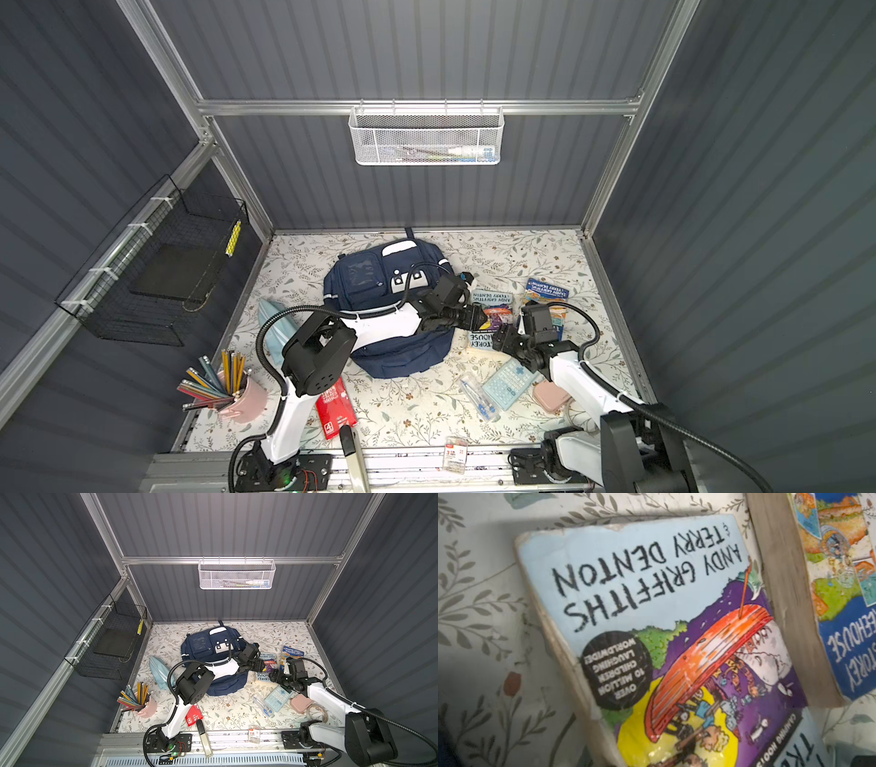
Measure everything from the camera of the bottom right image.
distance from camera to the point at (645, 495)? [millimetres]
164 millimetres
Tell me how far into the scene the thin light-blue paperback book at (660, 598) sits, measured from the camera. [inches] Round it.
5 inches
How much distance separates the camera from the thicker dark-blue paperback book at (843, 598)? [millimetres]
172 millimetres
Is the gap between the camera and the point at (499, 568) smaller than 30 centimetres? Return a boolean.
true
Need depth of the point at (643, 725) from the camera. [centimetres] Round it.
11 centimetres
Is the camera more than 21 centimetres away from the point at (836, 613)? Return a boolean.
false
